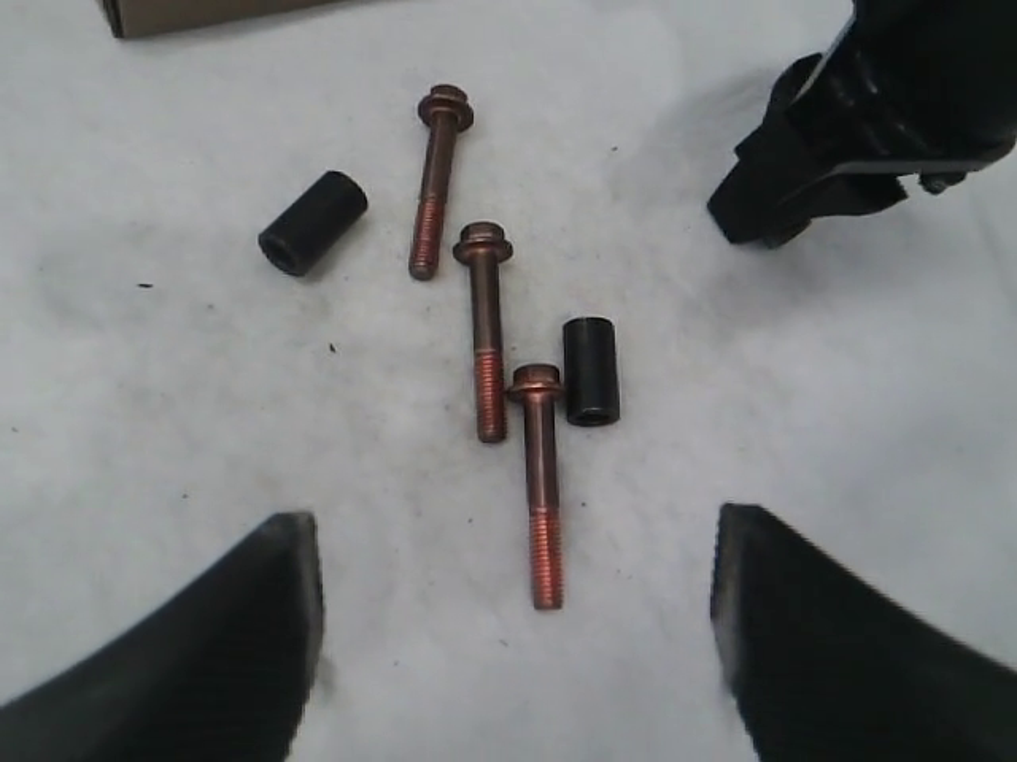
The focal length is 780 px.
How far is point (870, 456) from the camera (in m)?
0.292
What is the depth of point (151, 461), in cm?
21.4
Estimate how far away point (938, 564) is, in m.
0.283
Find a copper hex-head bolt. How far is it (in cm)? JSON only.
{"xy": [534, 389], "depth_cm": 24.4}
